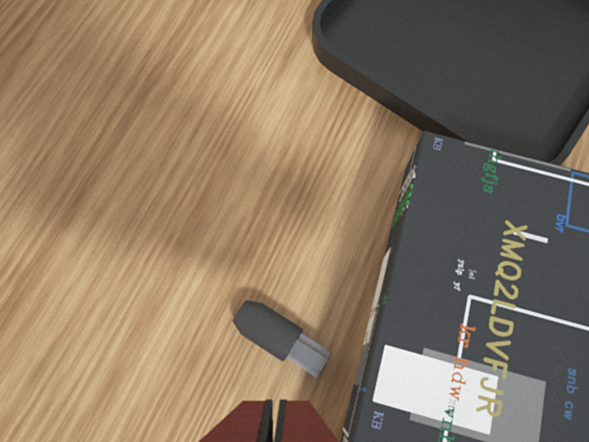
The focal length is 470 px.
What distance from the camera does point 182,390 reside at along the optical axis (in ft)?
0.65

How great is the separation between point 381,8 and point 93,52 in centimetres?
15.1

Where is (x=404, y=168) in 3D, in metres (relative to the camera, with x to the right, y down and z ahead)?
(0.053, -0.025, 0.225)

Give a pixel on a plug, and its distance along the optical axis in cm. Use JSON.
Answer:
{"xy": [280, 337], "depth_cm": 19.2}

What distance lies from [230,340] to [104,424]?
0.06 metres

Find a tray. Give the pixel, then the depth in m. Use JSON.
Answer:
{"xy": [484, 64], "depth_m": 0.238}

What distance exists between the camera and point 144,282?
0.695ft

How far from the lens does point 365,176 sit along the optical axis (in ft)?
0.74

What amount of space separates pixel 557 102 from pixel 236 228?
0.17 meters

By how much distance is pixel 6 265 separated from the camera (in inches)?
8.51

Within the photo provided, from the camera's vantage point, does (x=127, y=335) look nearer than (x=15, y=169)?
Yes

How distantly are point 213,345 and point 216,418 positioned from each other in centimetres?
2.9

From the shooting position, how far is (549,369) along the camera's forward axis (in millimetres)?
157

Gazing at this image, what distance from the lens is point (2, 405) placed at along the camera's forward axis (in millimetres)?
198

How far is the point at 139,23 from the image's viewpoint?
0.835ft

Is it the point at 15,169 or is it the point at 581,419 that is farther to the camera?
the point at 15,169

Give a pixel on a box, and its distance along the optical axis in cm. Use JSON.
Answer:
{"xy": [499, 304], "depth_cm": 16.5}

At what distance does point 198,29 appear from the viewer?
25.3 centimetres

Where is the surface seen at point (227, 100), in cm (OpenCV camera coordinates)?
(-3.3, -6.0, 23.9)
